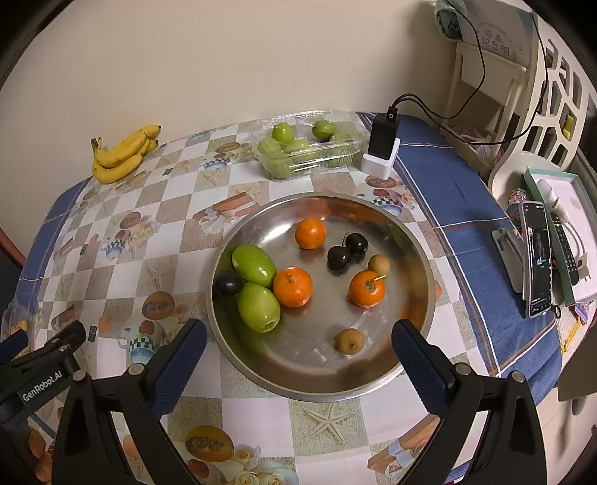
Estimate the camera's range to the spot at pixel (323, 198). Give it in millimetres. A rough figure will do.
about 276 millimeters
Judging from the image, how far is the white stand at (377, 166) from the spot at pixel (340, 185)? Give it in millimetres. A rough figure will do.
about 70 millimeters
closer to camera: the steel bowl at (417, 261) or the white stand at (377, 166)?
the steel bowl
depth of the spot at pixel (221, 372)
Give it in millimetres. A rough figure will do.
about 200 millimeters
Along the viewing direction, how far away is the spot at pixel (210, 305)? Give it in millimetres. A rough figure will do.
about 207 millimeters
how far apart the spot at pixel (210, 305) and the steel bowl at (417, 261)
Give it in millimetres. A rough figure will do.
about 218 millimeters
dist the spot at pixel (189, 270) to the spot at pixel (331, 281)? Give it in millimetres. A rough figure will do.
about 175 millimeters
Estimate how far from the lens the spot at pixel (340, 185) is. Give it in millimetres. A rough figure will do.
about 333 millimeters
